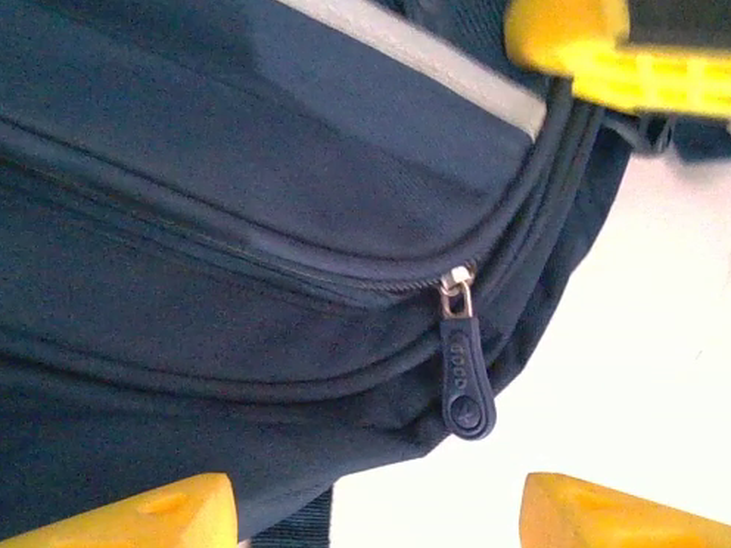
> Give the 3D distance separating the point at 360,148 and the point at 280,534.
11.6 cm
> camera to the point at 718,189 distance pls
28.4 cm
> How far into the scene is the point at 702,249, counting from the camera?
26.9 cm
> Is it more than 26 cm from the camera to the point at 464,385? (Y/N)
N
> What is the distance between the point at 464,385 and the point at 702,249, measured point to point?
18.9 cm
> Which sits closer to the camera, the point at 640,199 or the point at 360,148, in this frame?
the point at 360,148
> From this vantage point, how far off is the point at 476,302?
14.7 cm
